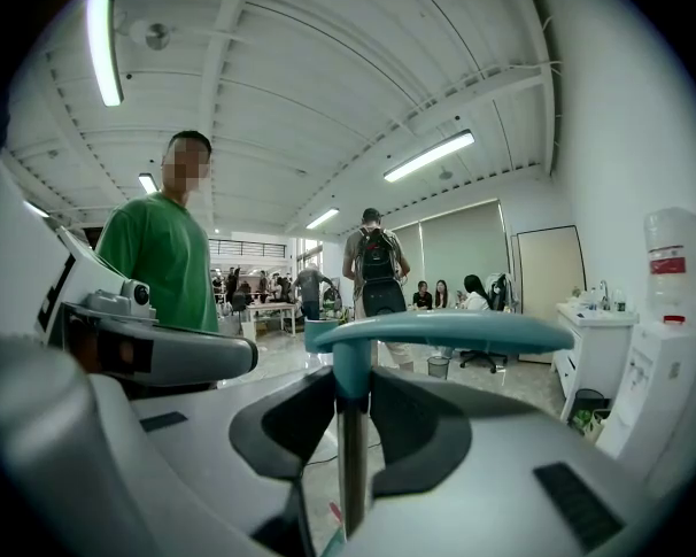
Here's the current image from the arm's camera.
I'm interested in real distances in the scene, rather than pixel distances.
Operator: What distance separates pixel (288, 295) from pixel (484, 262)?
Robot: 483.0 cm
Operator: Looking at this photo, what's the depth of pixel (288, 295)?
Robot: Maybe 485.4 cm.
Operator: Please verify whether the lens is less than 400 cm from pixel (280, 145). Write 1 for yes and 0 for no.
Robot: 1
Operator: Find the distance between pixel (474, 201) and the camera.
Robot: That's 276.5 cm.
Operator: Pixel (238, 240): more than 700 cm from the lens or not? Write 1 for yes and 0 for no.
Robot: 0
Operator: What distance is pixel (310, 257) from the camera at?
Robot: That's 569.2 cm.
